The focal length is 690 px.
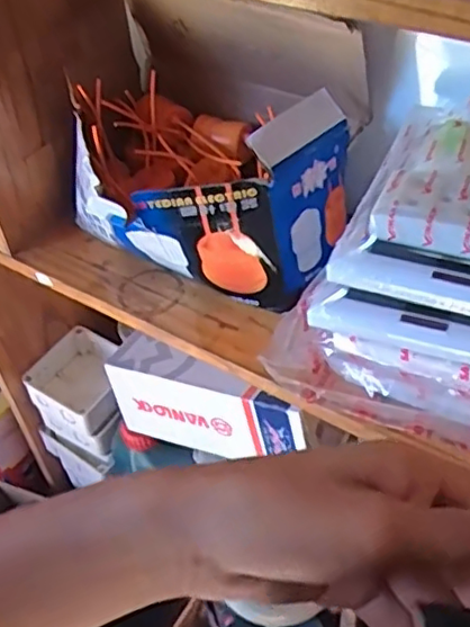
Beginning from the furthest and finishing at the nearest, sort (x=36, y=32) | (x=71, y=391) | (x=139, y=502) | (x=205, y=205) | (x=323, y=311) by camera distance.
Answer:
(x=71, y=391) > (x=36, y=32) > (x=205, y=205) > (x=323, y=311) > (x=139, y=502)

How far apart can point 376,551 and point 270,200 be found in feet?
0.918

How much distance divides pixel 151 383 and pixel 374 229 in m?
0.420

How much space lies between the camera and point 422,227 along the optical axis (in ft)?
1.171

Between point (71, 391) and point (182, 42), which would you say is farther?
point (71, 391)

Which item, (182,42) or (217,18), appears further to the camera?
(182,42)

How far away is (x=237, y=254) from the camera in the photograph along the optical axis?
521mm

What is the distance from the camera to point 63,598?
0.299m

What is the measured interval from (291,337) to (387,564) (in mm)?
184

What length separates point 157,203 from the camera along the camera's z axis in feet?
1.606

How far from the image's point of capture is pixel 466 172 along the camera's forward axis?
379 millimetres

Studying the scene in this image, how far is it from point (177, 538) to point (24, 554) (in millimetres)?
66

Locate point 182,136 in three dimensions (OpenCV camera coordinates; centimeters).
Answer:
(-4.7, -15.8, 60.9)

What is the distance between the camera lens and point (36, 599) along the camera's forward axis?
0.983 ft

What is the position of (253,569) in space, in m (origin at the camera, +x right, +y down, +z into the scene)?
(0.007, 0.100, 0.280)

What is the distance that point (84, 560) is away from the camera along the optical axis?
0.963 ft

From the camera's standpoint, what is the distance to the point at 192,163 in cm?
59.9

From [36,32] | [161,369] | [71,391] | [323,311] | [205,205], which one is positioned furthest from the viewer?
[71,391]

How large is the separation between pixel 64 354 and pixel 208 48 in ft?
1.696

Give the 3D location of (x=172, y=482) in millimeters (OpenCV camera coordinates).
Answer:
(-25, 68, 288)

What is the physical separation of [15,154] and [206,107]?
0.584 ft

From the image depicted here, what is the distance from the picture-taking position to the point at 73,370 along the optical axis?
952 mm
